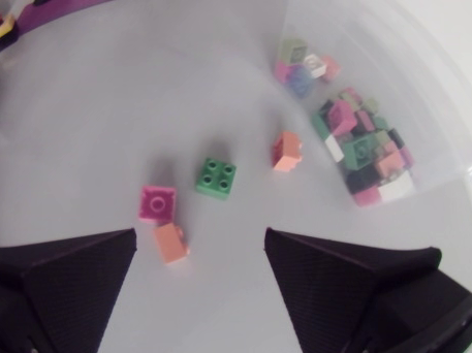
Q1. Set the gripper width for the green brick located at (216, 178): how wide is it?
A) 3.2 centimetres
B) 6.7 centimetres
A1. A) 3.2 centimetres

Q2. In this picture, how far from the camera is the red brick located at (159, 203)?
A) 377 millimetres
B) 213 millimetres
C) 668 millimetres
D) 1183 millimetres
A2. B) 213 millimetres

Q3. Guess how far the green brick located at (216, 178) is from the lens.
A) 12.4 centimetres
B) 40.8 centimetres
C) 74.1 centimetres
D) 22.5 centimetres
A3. D) 22.5 centimetres

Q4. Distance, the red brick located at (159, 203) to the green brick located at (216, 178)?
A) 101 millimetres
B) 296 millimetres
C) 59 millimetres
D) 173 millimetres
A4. C) 59 millimetres

